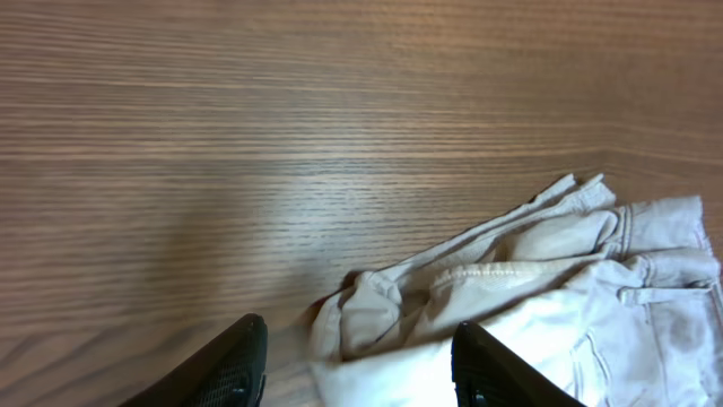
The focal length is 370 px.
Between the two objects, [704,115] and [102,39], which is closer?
[102,39]

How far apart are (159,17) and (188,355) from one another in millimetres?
194

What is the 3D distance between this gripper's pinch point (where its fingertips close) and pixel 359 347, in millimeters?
140

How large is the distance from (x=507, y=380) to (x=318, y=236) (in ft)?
0.568

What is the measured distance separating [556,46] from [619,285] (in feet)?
0.628

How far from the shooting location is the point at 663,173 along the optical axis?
0.314 metres

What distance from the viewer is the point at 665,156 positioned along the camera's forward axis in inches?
12.45

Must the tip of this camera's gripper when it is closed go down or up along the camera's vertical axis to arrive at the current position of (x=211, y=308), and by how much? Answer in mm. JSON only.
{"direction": "down", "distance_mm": 25}

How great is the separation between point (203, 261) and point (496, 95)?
0.756 ft

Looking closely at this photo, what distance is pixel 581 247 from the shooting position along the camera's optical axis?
0.274m

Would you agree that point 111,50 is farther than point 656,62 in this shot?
No

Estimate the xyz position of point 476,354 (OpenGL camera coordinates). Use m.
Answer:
(0.024, -0.032, -0.078)

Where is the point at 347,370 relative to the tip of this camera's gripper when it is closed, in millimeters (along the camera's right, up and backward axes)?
(-8, -62, -116)

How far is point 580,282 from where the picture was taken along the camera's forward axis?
0.839ft

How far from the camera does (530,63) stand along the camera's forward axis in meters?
0.282

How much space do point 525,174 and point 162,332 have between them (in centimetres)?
26.1

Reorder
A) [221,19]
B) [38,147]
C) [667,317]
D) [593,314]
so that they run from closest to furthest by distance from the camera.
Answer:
[38,147], [221,19], [593,314], [667,317]

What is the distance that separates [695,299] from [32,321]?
0.449 metres

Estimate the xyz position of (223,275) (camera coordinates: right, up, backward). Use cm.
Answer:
(-8.1, -4.1, -21.2)

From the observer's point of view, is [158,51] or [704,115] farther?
[704,115]

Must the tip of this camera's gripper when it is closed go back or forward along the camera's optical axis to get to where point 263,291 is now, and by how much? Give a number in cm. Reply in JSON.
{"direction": "forward", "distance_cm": 12.2}

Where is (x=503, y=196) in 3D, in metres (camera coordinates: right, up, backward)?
(0.103, 0.006, -0.267)

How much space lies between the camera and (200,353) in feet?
0.230

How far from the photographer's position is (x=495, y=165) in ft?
0.877

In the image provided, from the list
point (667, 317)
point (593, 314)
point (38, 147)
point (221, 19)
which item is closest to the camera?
point (38, 147)

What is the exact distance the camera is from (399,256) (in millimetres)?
242

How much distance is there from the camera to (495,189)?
26.6 centimetres
